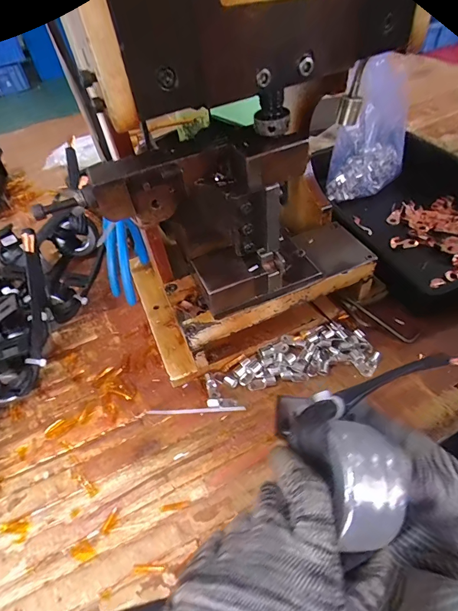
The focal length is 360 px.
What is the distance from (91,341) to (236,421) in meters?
0.233

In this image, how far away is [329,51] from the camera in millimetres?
255

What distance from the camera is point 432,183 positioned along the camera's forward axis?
2.054ft

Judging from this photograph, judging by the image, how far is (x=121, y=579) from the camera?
0.305 meters

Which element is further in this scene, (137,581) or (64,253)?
(64,253)

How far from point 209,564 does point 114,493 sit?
0.219m

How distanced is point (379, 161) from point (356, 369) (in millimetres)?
427

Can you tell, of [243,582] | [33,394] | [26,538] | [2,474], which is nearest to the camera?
[243,582]

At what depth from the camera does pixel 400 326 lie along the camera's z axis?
44.1 cm

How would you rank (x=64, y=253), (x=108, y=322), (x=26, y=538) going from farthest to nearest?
(x=64, y=253), (x=108, y=322), (x=26, y=538)

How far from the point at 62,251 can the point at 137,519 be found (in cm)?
43.4

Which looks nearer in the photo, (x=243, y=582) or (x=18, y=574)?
(x=243, y=582)

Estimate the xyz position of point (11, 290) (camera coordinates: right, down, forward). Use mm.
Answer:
(-287, -20, 471)

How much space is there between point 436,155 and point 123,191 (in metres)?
0.541

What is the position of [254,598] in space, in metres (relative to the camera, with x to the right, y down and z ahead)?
(0.011, 0.125, 0.152)

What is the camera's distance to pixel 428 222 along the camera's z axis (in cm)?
57.0

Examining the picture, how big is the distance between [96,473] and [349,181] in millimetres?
600

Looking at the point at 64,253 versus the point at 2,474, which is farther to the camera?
the point at 64,253

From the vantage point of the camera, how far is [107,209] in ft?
0.943

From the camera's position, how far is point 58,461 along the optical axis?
38.1 centimetres

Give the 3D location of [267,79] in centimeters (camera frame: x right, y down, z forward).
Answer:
(2.7, -15.5, 24.5)

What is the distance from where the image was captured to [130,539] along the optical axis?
0.325 m

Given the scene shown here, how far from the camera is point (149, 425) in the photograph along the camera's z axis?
1.302 ft
